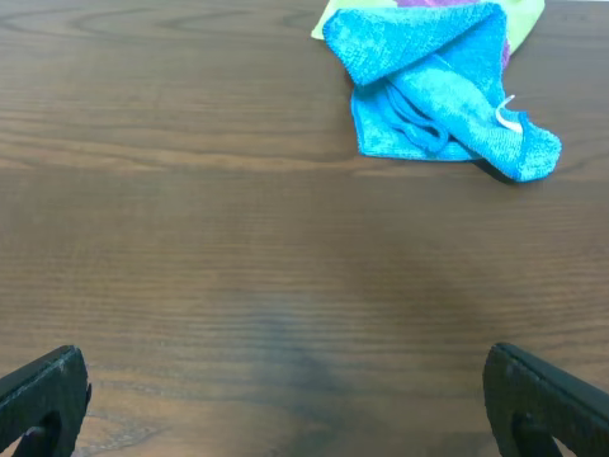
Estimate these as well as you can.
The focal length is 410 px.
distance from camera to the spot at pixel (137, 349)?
about 22 cm
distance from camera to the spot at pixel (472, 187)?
about 31 cm
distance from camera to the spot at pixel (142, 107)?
about 35 cm
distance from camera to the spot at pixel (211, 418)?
about 20 cm
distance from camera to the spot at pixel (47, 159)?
about 31 cm
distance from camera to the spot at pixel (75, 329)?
about 22 cm
